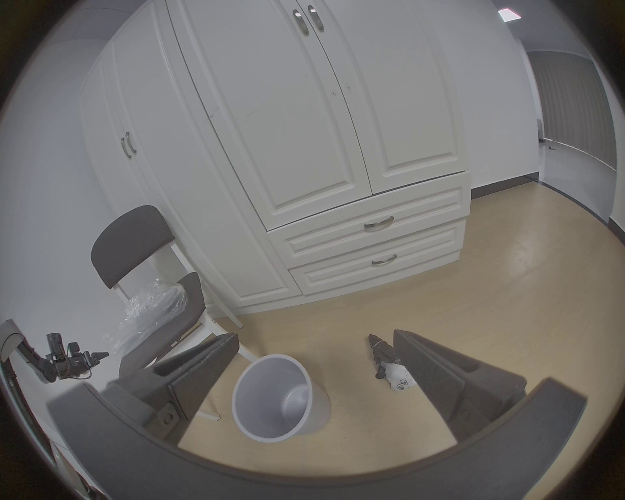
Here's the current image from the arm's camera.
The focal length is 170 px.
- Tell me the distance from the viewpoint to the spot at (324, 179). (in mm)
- 512 mm
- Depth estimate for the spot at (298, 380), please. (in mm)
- 477 mm
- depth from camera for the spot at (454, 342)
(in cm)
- 43.0 cm
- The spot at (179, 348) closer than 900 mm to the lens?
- yep
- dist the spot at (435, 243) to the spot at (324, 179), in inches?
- 21.0 in
